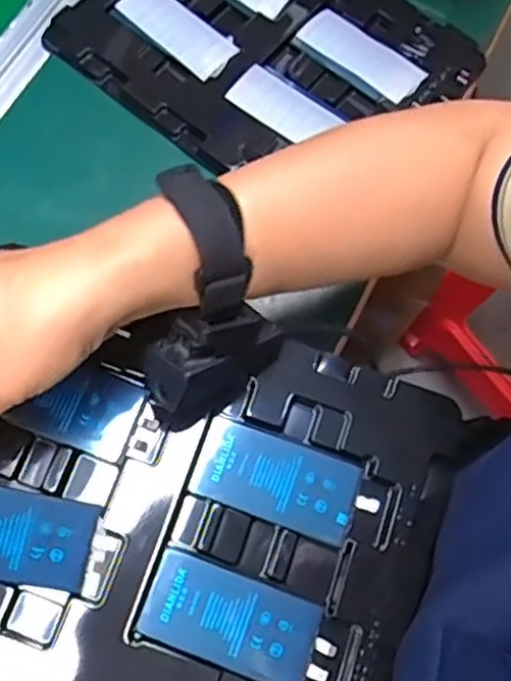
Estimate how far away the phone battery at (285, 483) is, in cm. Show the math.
Edge pixels: (200, 452), (353, 509)
Actual span ~ 8.5 cm
Span in pixels = sqrt((353 - 200)**2 + (509 - 452)**2) = 163 px
Focal length ~ 710 px
Distance = focal length * actual span / span in pixels = 710 * 8.5 / 163 = 37.0 cm
